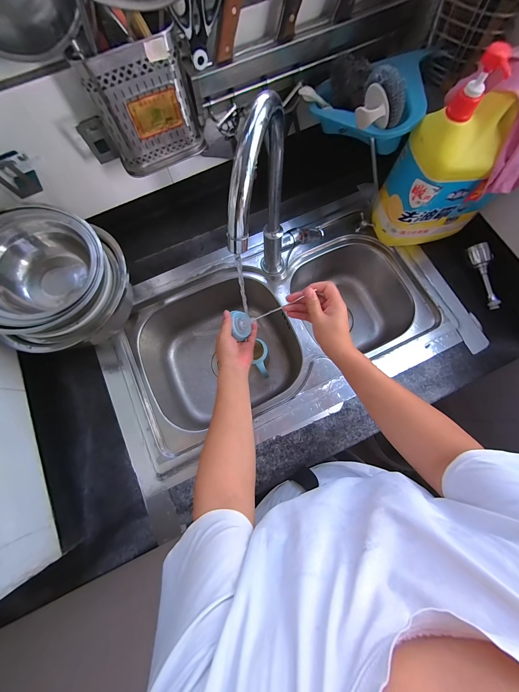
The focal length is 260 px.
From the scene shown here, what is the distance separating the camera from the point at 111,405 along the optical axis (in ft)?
1.807

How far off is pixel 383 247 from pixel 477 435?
718 millimetres

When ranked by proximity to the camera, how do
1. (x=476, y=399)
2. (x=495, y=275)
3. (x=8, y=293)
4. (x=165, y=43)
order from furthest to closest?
(x=476, y=399) → (x=495, y=275) → (x=8, y=293) → (x=165, y=43)

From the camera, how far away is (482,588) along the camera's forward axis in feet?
0.538

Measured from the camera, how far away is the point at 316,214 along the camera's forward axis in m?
0.954

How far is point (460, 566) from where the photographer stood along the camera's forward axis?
178 mm

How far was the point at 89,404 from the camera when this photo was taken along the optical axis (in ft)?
1.800

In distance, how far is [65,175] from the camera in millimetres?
496

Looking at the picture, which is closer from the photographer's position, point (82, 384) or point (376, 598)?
point (376, 598)

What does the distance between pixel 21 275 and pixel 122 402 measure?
0.961 ft

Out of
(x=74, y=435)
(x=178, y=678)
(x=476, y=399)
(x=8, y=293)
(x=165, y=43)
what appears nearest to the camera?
(x=178, y=678)

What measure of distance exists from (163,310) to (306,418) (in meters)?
0.426

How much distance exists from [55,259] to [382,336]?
0.795 metres

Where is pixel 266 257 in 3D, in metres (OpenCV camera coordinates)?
(0.016, -0.202, 0.583)

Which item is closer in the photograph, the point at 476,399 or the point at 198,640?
the point at 198,640

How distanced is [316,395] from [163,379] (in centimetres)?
40.8

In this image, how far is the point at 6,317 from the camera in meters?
0.400

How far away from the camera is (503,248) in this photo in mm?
566

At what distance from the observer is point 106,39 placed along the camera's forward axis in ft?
1.224

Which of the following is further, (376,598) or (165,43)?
(165,43)

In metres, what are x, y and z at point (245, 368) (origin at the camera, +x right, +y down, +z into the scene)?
(-0.025, 0.041, 0.464)

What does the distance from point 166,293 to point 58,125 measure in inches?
12.88

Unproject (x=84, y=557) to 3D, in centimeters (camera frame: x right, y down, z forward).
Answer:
(-32.3, 39.2, 47.3)
